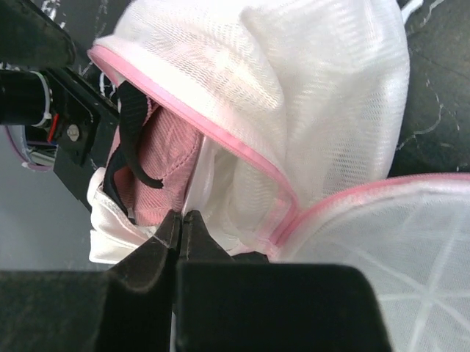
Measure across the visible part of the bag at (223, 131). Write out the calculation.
Physical span ~ 13.5 cm
Edge pixels: (119, 131), (398, 131)
Span in pixels = 398 - 119 = 279 px
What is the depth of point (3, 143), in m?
0.501
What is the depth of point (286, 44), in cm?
13.4
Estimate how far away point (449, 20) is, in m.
0.155
